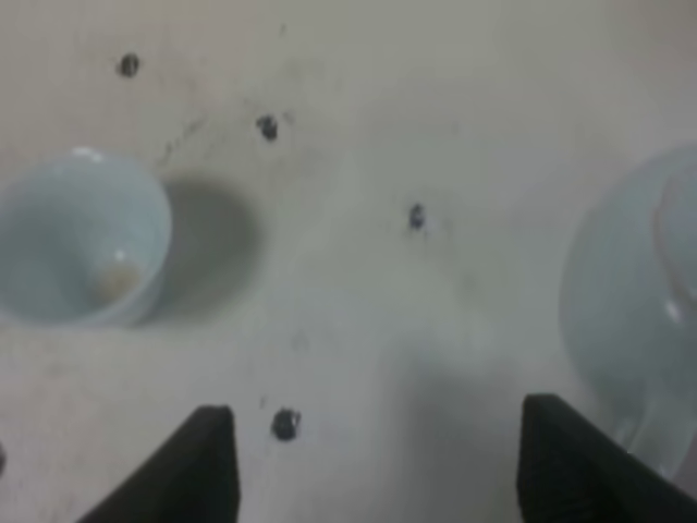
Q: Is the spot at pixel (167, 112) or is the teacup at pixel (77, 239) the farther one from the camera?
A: The spot at pixel (167, 112) sits farther back.
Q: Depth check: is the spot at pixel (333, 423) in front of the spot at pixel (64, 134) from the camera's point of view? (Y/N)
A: Y
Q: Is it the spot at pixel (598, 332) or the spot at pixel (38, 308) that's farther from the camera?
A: It would be the spot at pixel (598, 332).
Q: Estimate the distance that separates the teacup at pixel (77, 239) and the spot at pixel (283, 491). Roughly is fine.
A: Around 102 millimetres.
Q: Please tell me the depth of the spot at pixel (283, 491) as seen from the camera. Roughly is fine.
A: 204 millimetres from the camera.
